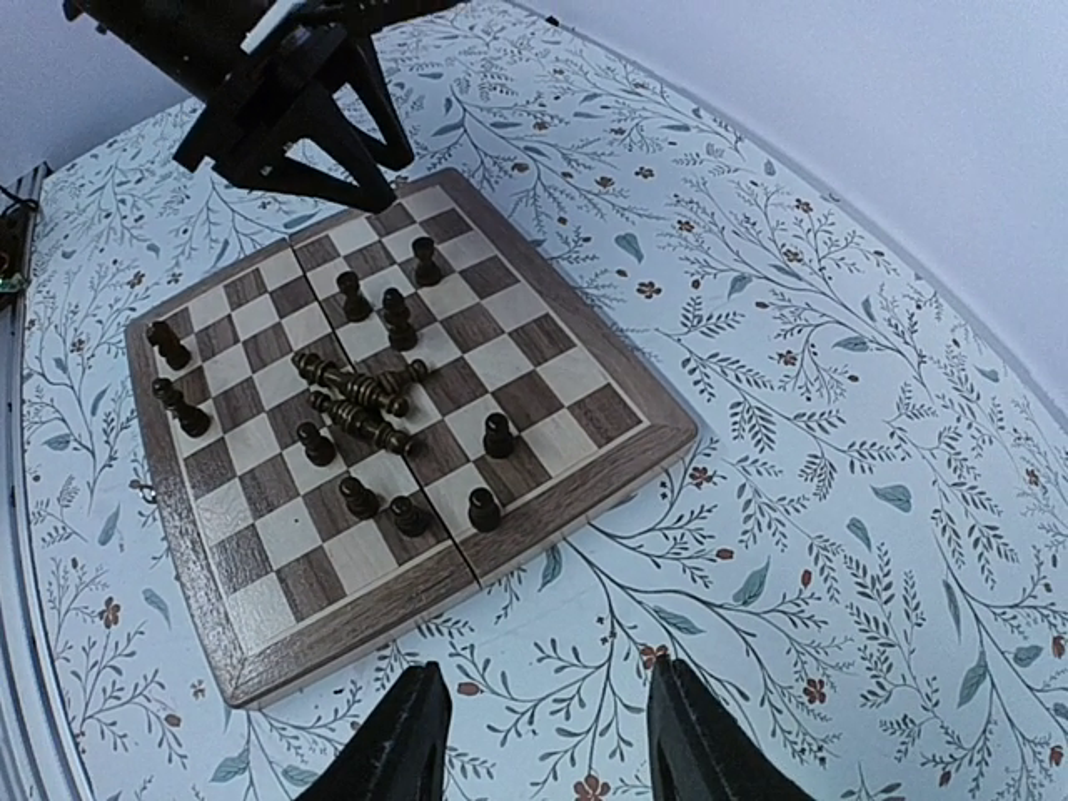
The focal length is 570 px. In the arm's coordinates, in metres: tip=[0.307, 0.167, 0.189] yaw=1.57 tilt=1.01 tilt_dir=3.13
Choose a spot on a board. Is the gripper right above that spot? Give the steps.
Board: pixel (334, 628)
Going straight down, the gripper lands at: (535, 709)
Gap right in the picture ≈ -0.095 m
Gap up in the picture ≈ 0.034 m
Picture right, in the arm's axes = (cos(yaw), sin(yaw)) = (cos(1.57), sin(1.57)) = (0.001, 1.000)
Picture up, in the arm's axes = (-sin(yaw), cos(yaw)) = (-1.000, 0.001)
Move = gap right * picture right + gap up * picture up = -0.095 * (0.001, 1.000) + 0.034 * (-1.000, 0.001) = (-0.034, -0.095) m
New position = tip + move = (0.307, 0.167) + (-0.034, -0.095) = (0.273, 0.072) m
Distance to move = sqrt((-0.034)^2 + (-0.095)^2) = 0.101 m
Lined up (within 0.02 m)? 0.101 >= 0.02, so no
